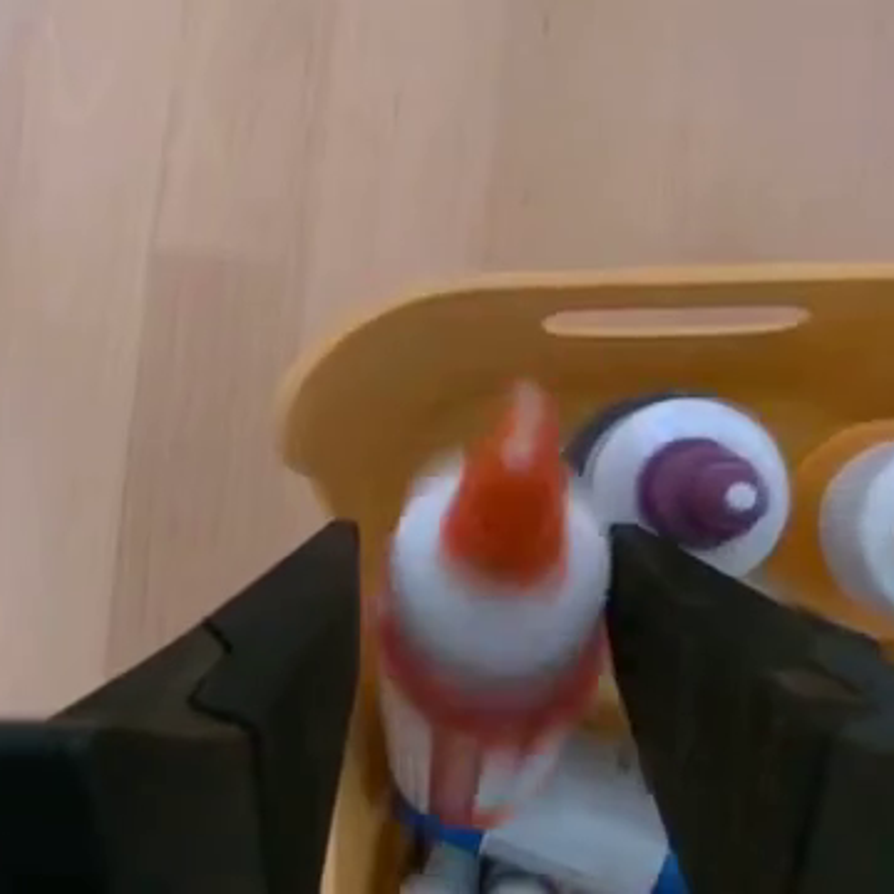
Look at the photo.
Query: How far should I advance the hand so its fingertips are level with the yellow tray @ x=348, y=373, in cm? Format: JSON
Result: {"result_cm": 5.5}
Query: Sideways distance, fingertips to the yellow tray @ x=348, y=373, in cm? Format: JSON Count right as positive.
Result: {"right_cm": -2.0}
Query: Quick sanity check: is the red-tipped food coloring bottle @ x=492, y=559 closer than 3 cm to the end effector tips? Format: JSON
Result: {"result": true}
